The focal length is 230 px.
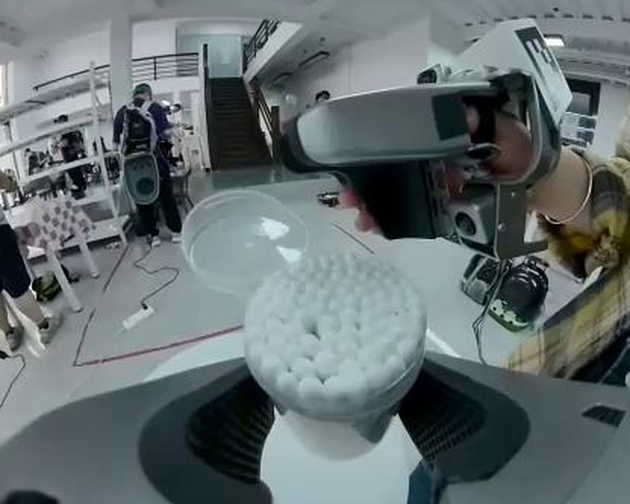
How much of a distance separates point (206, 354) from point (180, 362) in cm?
5.7

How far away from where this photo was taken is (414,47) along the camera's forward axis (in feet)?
7.562

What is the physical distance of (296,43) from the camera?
10.326 ft

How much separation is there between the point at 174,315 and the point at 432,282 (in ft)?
6.245

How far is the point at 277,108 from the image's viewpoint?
4288 millimetres

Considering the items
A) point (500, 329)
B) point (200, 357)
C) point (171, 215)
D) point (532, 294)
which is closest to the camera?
point (200, 357)

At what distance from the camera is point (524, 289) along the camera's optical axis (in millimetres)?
1075

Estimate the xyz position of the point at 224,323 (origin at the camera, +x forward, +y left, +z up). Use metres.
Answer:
(1.368, 0.566, -0.446)

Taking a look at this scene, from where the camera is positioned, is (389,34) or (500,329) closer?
(500,329)

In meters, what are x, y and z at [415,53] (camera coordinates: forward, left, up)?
(2.330, -1.336, 2.725)

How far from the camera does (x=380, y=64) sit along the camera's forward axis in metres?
2.892

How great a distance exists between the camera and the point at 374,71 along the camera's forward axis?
3.056 m

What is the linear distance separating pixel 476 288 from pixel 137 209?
3.413 metres

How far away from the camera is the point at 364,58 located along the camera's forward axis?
3.149 metres

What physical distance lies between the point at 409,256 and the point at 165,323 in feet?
6.623

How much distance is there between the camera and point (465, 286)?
1487 millimetres

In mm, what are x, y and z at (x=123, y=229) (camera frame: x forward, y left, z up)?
(2304, 2280, 249)

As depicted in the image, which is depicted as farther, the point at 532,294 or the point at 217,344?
the point at 532,294

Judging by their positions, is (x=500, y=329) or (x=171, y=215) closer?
(x=500, y=329)

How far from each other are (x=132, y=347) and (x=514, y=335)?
2.381m

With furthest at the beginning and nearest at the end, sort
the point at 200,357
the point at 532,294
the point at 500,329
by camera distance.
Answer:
the point at 500,329
the point at 532,294
the point at 200,357

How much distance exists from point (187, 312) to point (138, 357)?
0.423 meters

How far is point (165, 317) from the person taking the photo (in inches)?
54.17
